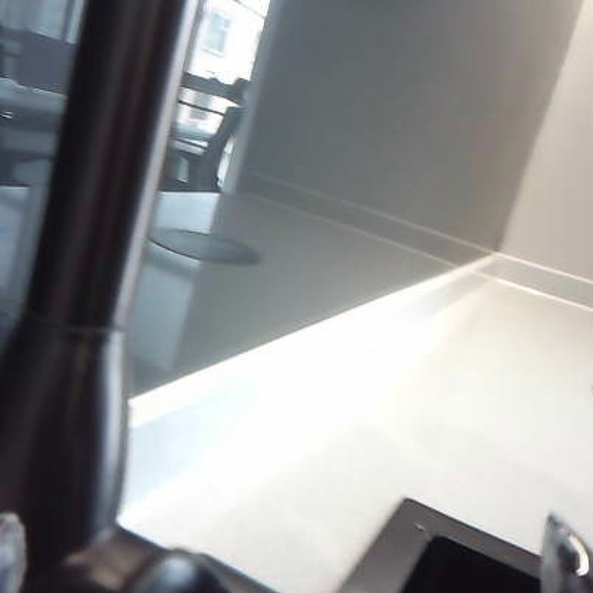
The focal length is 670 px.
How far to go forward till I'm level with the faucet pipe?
~70 millimetres.
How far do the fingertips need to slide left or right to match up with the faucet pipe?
Left: 44 millimetres.
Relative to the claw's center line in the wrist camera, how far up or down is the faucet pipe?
Up: 19 millimetres.
